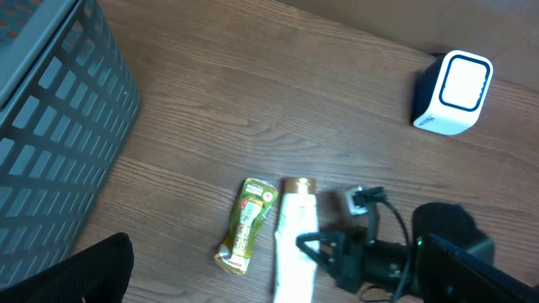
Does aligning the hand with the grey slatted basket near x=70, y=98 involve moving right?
nope

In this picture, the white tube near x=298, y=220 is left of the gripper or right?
right

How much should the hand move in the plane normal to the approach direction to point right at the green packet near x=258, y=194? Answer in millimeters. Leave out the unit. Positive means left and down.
(+17, +159)

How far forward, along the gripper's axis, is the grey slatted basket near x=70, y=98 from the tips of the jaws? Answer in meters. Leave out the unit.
0.178

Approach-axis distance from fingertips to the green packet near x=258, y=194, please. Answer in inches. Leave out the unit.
10.4

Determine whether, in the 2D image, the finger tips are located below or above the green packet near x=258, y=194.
below

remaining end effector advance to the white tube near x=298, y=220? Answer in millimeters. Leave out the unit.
252

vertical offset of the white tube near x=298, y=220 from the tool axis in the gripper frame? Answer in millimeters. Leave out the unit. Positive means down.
+198

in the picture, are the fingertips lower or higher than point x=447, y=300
higher

